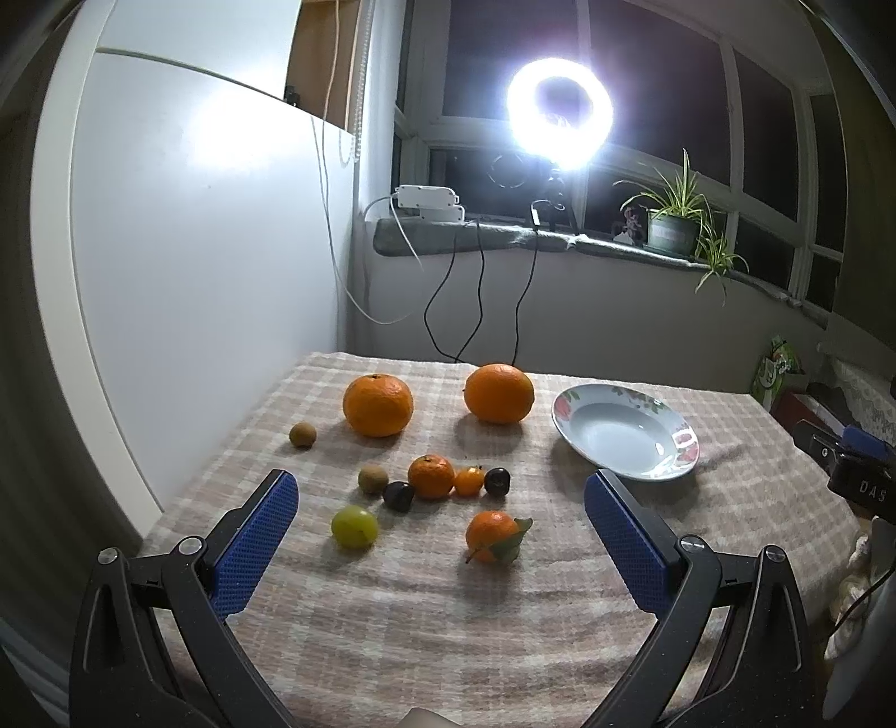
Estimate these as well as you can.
Is the tiny orange fruit seen at (430,474) more than 50 millimetres in width? True or false?
false
Which is farther out, the potted plant seen at (676,223) or the floral plate?
Of the pair the potted plant seen at (676,223) and the floral plate, the one farther out is the potted plant.
Along the viewing direction, how far away is the tiny orange fruit seen at (430,474)? Answer in mm. No need to be exact.
The distance between the camera and the tiny orange fruit seen at (430,474) comes out to 271 millimetres.
What's the camera's distance to the green grape? Answer in mm. No need to be exact.
The green grape sits 218 millimetres from the camera.
